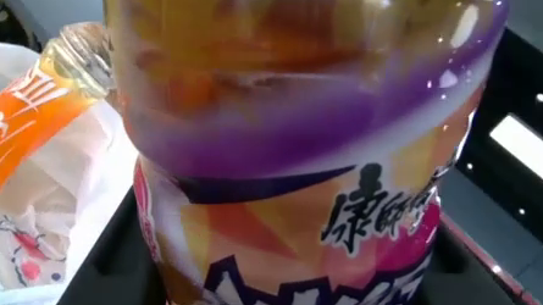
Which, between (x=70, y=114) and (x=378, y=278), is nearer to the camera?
(x=378, y=278)

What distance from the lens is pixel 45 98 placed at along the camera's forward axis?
0.326 m

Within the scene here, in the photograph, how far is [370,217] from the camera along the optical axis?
0.210 feet

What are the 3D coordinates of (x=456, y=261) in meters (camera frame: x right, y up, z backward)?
(0.039, -0.023, -0.085)

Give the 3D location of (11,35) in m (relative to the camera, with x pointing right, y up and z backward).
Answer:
(-0.497, 0.224, -0.727)

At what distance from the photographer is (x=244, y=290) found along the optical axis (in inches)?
2.67

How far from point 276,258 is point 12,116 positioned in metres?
0.341

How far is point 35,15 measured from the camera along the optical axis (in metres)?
0.578

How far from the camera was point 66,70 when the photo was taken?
32.4cm

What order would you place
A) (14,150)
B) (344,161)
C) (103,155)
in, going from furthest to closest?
(103,155)
(14,150)
(344,161)

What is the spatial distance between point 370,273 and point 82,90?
1.095 ft

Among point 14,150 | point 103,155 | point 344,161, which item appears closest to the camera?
point 344,161

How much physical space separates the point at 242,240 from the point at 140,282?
2.6 cm

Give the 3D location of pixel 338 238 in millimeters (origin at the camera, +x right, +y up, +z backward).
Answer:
(11, -14, -64)

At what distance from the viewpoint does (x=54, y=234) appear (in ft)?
1.280

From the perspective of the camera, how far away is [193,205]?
0.209 ft

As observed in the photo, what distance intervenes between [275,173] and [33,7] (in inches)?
26.47

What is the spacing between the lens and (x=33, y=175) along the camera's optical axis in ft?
1.330

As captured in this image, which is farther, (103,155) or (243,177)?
(103,155)

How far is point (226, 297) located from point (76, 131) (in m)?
0.385

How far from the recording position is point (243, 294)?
2.69 inches

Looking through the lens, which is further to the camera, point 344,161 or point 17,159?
point 17,159
